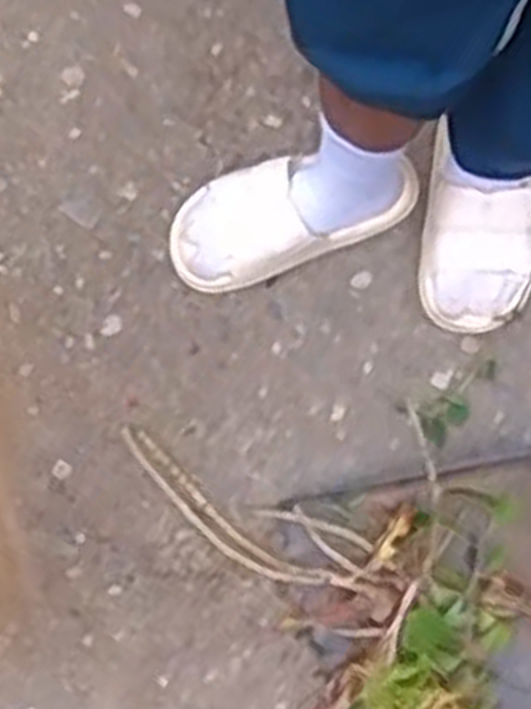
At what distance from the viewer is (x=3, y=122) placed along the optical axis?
3.812 feet

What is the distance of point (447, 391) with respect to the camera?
111.5 centimetres

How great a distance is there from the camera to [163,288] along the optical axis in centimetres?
113.9

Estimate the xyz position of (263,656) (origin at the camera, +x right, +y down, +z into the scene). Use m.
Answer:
(-0.003, 0.267, 1.084)

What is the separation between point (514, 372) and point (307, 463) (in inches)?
8.31

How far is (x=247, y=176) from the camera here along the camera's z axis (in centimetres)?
111.6

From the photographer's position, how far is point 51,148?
1157 mm

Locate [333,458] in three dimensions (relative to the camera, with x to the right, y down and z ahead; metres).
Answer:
(0.062, 0.095, 1.111)

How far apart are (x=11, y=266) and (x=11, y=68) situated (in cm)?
20.6

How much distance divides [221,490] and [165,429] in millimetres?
77

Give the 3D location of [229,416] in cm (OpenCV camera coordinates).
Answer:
(-3.4, 5.7, 112.2)

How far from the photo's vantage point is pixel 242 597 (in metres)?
1.091

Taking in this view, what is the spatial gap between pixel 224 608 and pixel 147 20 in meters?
0.575

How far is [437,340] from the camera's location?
1129 millimetres

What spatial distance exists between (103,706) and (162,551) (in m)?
0.143

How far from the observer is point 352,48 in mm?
757

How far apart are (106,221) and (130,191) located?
0.038 m

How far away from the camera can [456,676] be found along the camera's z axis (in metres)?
1.025
